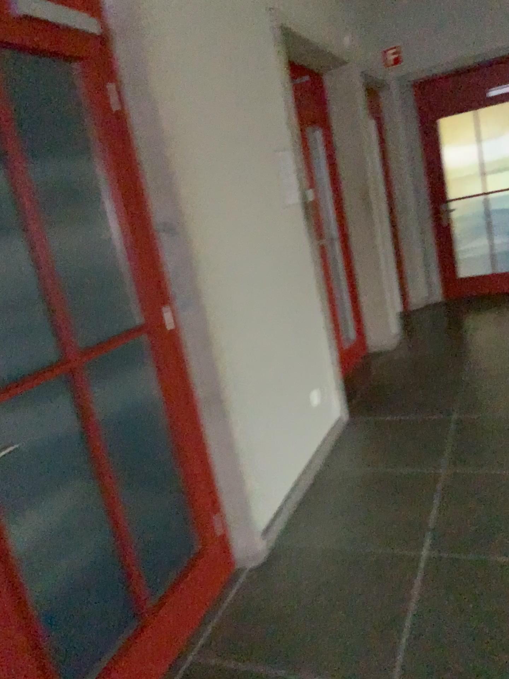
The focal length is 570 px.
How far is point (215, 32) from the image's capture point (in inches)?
102

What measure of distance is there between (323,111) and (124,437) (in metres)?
3.62

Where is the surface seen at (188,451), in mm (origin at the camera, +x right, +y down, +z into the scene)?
(-248, 452, 2166)

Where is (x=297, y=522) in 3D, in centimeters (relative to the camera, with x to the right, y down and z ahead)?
(20, 89, 265)

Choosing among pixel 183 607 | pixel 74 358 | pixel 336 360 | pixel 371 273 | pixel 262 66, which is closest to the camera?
pixel 74 358

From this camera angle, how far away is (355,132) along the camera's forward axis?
15.5 feet

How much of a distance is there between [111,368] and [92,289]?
27cm

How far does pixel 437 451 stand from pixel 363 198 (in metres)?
2.56

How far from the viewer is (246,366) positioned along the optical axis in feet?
8.46

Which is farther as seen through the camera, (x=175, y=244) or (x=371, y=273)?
(x=371, y=273)

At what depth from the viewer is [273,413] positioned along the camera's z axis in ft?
9.10

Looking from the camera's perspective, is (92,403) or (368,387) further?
(368,387)

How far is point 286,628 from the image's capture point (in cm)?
198

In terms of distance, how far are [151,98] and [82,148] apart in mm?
304

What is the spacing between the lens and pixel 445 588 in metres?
2.01

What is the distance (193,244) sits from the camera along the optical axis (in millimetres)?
2236

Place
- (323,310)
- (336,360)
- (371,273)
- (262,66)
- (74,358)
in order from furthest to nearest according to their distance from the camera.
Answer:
(371,273) → (336,360) → (323,310) → (262,66) → (74,358)

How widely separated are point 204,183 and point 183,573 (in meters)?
1.53

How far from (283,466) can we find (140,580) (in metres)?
1.03

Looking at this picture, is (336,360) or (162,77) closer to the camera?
(162,77)

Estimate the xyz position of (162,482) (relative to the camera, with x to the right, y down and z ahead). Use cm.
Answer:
(-33, 54, 204)

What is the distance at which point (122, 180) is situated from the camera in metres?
1.93

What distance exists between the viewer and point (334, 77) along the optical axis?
4.56 metres
